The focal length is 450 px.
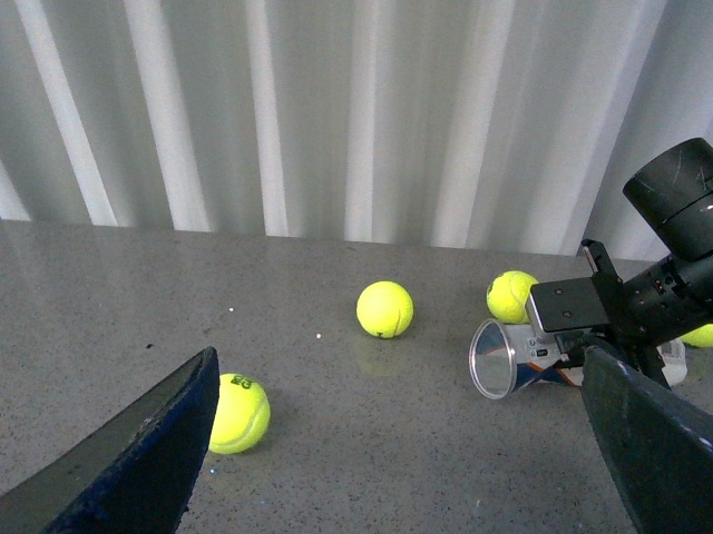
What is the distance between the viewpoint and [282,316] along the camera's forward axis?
1.853 ft

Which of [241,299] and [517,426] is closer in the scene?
[517,426]

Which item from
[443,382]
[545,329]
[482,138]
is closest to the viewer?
[545,329]

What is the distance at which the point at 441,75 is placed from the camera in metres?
0.623

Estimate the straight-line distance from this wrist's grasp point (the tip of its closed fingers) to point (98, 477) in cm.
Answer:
6.1

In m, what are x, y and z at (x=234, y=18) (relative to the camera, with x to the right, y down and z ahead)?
(-0.162, -0.341, 0.589)

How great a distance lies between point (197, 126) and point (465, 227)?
0.446 meters

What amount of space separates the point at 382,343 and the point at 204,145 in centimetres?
41.4

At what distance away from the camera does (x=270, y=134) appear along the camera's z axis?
25.66 inches

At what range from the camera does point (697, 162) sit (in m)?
0.267

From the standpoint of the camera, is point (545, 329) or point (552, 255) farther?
point (552, 255)

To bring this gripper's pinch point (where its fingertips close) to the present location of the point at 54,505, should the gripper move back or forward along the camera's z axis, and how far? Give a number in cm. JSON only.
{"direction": "back", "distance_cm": 4.4}

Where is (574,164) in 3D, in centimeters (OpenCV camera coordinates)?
(33.0, -16.6, 66.9)

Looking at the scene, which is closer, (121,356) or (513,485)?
(513,485)

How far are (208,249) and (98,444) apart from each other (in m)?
0.665

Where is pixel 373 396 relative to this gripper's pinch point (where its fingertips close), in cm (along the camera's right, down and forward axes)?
(0.9, 10.6, 35.7)

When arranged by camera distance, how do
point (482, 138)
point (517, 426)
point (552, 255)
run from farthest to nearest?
point (552, 255)
point (482, 138)
point (517, 426)

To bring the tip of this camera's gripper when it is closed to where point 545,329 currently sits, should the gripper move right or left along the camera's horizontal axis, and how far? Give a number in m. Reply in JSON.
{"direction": "right", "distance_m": 0.126}

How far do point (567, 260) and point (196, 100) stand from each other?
2.081 ft

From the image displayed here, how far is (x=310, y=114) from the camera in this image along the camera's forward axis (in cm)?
65.8

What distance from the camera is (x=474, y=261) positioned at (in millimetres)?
715

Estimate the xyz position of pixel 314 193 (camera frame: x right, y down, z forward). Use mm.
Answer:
(-68, -132, 730)

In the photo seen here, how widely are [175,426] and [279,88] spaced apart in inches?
24.00

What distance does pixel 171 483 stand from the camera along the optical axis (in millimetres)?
79

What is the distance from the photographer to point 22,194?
2.438ft

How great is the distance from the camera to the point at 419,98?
0.642m
